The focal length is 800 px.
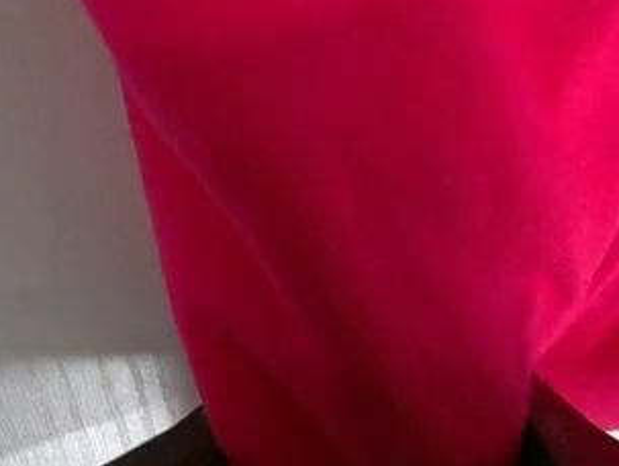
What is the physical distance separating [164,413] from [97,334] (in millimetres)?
24

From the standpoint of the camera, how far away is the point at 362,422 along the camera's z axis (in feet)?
0.367

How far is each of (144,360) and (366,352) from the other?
0.050 metres

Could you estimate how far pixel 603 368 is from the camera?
164 millimetres

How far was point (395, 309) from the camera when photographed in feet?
0.350

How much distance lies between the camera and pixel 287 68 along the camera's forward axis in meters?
0.096

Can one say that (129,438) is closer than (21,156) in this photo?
No

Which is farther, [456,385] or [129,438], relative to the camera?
[129,438]

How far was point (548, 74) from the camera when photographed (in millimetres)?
113

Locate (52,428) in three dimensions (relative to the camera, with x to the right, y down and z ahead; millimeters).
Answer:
(-44, 34, 141)

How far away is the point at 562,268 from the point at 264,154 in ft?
0.174

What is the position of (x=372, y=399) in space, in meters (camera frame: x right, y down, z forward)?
(0.009, 0.023, 0.111)

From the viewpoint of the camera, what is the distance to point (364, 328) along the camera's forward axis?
0.106 meters

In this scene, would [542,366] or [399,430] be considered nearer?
[399,430]

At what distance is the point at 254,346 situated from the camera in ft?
0.357

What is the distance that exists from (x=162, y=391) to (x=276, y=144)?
0.219ft

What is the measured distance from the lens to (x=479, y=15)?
10.2 centimetres

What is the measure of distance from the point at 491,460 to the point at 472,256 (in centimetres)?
3.2

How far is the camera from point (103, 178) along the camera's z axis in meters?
0.123

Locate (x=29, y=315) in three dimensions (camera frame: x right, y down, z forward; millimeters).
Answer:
(-43, 13, 129)
